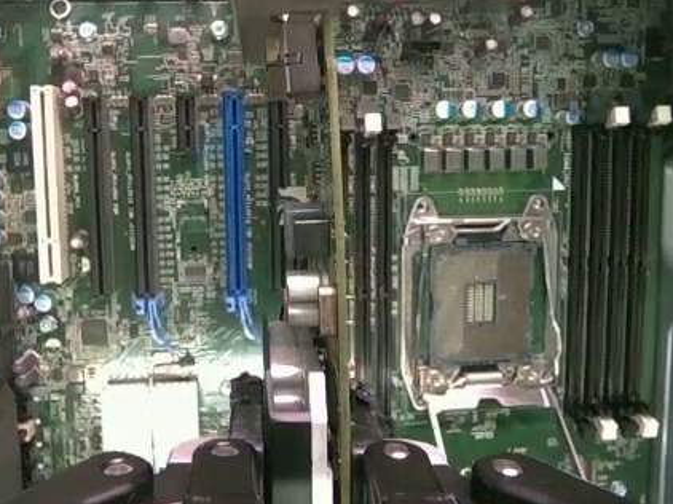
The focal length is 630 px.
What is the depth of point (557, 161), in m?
0.30
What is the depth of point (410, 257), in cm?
29.5
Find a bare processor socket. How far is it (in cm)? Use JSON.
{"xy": [484, 297], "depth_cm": 30.0}
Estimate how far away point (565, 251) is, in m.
0.30
